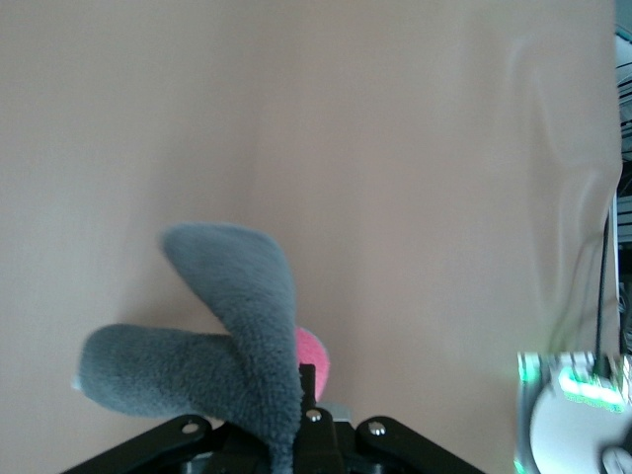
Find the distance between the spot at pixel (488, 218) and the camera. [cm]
about 57.2 cm

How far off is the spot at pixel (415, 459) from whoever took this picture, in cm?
about 9.6 cm

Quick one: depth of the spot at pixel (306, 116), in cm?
about 42.3 cm

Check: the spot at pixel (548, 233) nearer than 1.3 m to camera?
yes

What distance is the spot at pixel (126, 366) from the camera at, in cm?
about 15.3 cm

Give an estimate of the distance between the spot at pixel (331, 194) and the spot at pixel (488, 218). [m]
about 0.278 m

